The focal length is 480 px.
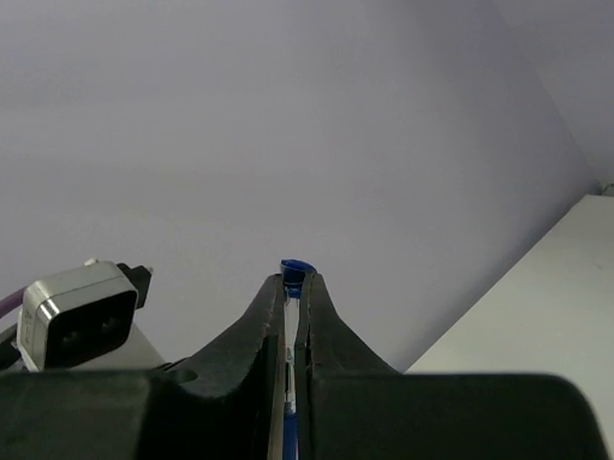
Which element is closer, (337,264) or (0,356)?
(0,356)

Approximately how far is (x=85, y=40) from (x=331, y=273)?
0.430 m

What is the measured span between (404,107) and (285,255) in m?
0.269

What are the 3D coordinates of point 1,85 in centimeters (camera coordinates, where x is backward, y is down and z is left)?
(-54.7, -16.7, 35.3)

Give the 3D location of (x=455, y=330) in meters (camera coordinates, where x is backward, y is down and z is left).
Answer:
(-0.690, 0.147, -0.217)

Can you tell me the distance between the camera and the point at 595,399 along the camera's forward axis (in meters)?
0.463

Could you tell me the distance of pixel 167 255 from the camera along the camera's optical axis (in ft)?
2.037

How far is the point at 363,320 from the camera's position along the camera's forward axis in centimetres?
69.9

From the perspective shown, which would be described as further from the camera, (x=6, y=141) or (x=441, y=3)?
(x=441, y=3)

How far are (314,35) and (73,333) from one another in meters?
0.529

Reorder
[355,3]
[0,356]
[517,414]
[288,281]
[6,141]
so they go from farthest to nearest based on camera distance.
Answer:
[355,3] → [6,141] → [0,356] → [288,281] → [517,414]

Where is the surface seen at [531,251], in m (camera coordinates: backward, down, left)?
(-0.720, 0.033, -0.344)

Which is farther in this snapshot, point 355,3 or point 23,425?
point 355,3

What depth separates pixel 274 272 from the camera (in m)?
0.658

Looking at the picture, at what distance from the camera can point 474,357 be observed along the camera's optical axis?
0.623 metres

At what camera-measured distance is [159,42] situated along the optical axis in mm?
583

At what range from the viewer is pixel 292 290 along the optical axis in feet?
0.430

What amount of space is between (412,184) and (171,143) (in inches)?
13.38

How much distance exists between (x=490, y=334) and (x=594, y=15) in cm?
42.2

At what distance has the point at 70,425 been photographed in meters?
0.032

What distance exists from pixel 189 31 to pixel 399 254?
1.361 feet

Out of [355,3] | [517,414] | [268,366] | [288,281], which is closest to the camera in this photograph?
[517,414]

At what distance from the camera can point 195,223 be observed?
625 mm
